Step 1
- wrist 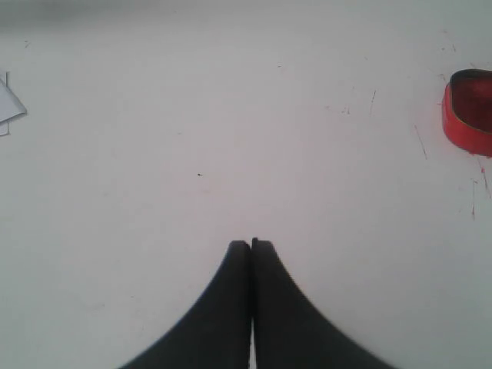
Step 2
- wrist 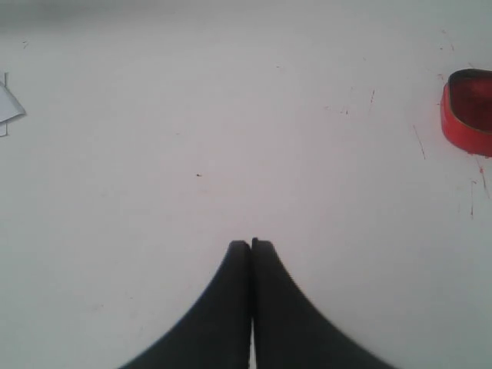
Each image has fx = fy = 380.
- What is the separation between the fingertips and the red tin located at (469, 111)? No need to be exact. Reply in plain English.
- My estimate: 11 inches.
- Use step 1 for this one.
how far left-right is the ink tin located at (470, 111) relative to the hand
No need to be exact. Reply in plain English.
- Looks like 7 inches to the right.
